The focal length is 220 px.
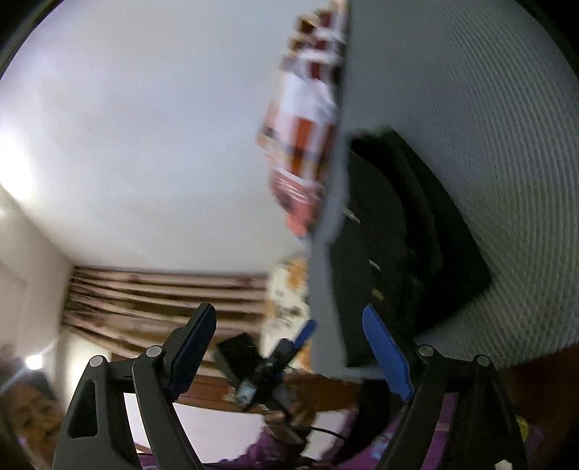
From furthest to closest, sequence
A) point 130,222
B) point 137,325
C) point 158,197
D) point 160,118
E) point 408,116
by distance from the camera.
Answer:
point 137,325 → point 130,222 → point 158,197 → point 160,118 → point 408,116

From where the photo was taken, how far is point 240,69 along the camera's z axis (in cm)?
47.1

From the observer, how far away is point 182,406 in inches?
44.82

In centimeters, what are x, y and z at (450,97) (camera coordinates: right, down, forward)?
(13.3, -12.2, 11.5)

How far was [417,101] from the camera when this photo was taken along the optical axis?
0.163 meters

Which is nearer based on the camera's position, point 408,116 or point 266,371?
point 408,116

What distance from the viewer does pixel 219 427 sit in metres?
1.081

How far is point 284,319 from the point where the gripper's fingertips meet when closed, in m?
1.028

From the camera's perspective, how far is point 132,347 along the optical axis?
1224 millimetres

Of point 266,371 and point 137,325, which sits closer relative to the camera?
point 266,371

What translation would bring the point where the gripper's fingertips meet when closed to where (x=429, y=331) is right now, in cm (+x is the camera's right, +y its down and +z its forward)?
(12.9, 4.4, 3.4)

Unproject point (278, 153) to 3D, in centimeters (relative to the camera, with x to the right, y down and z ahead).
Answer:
(-3.0, -25.6, 59.1)

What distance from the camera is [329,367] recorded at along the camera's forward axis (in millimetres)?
543

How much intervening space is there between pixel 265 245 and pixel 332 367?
32.82 inches

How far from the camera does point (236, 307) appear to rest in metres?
1.422

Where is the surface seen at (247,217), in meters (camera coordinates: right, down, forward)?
(-0.197, -0.128, 1.038)

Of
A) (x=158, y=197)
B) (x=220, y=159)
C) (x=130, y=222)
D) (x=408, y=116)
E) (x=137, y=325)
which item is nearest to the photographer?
(x=408, y=116)

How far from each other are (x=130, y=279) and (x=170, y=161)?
125.4cm

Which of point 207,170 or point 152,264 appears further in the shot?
point 152,264

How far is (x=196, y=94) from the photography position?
0.524 metres

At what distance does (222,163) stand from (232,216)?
31.2 cm

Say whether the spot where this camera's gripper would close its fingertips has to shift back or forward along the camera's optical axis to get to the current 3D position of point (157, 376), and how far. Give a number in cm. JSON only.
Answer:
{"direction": "back", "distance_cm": 7.3}

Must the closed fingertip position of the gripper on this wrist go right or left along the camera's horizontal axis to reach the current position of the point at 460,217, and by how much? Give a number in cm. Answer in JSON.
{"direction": "right", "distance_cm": 12.7}

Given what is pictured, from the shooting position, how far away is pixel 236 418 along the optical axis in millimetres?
1136

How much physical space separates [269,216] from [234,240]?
28.4 centimetres

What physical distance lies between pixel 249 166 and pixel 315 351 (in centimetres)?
73.2

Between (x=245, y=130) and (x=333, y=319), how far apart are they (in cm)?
63.6
